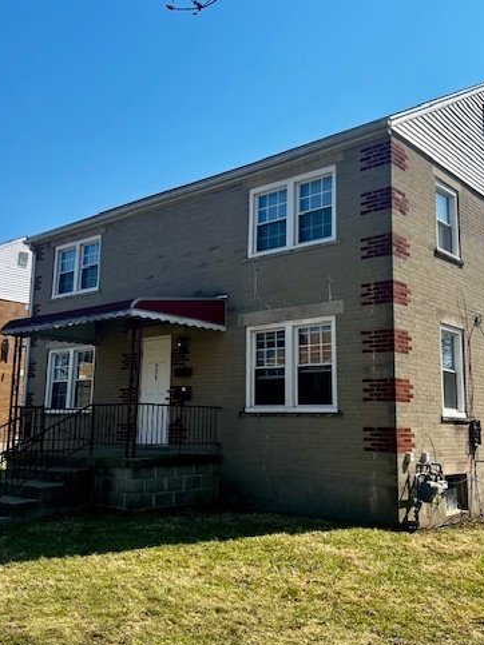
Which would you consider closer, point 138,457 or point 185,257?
point 138,457

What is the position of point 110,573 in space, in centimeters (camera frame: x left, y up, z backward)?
(144, -275, -698)

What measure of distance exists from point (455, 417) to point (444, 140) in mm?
5370

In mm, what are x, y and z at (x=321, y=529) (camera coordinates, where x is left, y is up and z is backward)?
(-1175, -3059, -9396)

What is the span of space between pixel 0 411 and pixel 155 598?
2014 centimetres

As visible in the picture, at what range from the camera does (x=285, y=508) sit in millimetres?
10851

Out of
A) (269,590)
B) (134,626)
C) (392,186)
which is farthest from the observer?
(392,186)

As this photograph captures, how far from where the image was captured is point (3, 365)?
2465 cm

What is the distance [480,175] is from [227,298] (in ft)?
20.3

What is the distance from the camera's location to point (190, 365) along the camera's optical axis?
12.7 metres

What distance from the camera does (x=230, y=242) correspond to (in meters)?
12.7

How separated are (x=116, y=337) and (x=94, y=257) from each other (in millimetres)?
2494

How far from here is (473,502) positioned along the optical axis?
11563 millimetres

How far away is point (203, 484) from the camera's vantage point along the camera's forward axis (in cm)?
1159

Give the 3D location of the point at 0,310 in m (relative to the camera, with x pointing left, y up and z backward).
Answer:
(9.46, 0.47, -24.98)

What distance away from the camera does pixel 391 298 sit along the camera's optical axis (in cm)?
1009

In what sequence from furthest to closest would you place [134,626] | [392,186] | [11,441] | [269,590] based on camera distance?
[11,441] → [392,186] → [269,590] → [134,626]

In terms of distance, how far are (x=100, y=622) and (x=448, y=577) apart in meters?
3.90

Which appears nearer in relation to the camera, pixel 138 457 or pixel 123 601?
pixel 123 601

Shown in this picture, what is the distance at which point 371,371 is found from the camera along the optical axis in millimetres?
10142

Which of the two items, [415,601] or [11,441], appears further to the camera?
[11,441]

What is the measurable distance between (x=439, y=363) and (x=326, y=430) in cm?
238

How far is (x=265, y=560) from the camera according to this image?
7.64 m
